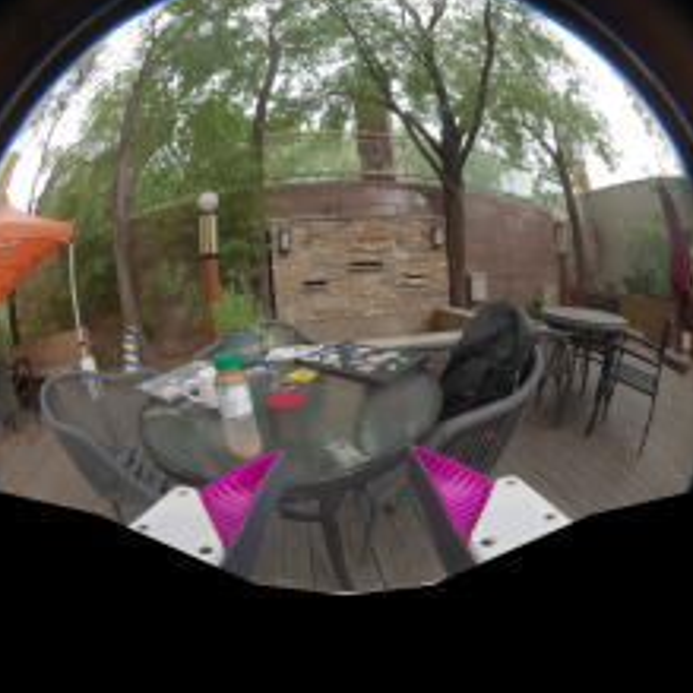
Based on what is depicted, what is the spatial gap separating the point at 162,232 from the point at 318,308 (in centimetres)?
247.6

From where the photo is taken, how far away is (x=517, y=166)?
12.223 feet

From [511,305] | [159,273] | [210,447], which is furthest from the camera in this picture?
[159,273]

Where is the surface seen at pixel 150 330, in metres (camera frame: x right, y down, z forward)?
(-2.875, -0.224, 3.309)

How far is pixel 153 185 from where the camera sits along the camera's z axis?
2602 mm

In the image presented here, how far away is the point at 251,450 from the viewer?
0.397 m

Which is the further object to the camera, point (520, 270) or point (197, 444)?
point (520, 270)

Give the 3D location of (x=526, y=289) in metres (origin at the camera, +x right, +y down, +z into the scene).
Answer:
(3.503, -1.094, 4.463)

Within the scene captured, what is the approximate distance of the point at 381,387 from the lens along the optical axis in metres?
0.641

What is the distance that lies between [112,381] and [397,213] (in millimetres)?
3944

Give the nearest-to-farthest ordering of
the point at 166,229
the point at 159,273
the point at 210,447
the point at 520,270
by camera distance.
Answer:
1. the point at 210,447
2. the point at 159,273
3. the point at 166,229
4. the point at 520,270

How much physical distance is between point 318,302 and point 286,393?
320.9cm

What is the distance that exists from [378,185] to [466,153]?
146.8cm

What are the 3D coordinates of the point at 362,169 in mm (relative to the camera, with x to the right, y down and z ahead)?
(237, -2605, 3475)

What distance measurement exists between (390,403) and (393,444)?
144 millimetres

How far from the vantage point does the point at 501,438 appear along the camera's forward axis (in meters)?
0.644

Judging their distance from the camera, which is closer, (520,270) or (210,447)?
(210,447)

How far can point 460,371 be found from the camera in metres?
0.792

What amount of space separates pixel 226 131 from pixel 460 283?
4.187 meters

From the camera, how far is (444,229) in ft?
12.437

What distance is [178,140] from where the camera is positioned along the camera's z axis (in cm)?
247.0

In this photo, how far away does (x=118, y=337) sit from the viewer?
3.126 meters
